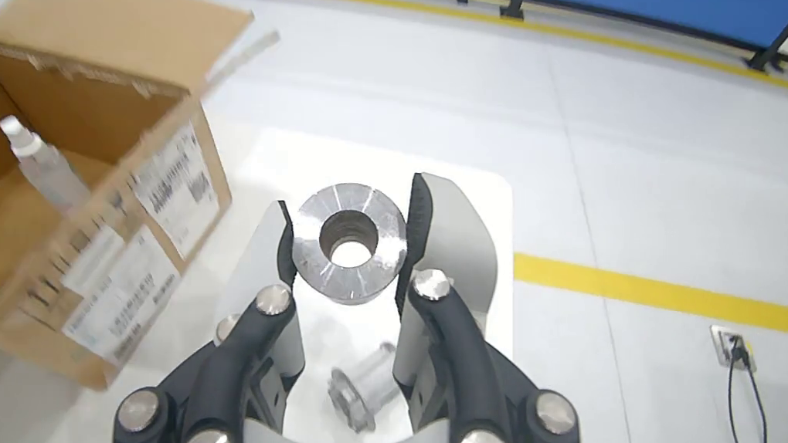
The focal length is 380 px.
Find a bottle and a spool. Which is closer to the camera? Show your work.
Bottle: at (39, 167), depth ≈ 34.8 cm
Spool: at (363, 390), depth ≈ 30.1 cm
Depths: 30.1 < 34.8
Closer to the camera: spool
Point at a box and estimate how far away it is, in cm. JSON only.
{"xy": [135, 244], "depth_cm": 31.2}
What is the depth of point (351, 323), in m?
0.381
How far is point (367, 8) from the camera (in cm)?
203.7
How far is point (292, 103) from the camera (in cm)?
150.4
